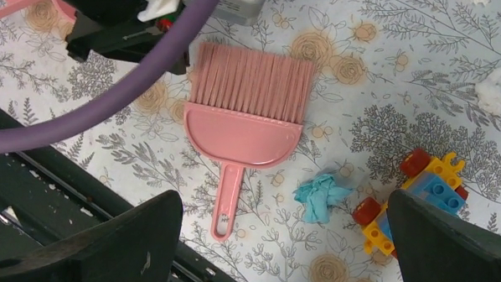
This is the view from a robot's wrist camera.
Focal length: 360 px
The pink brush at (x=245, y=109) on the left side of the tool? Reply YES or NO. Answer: YES.
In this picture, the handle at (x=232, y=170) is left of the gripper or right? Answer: Left.
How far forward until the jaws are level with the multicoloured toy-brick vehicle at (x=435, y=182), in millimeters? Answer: 85 mm.
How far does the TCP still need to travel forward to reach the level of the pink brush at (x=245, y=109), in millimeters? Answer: 182 mm.
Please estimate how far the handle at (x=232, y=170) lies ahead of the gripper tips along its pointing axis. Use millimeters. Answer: 140 mm.
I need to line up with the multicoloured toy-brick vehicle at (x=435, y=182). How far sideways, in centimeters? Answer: 11.9 cm right.
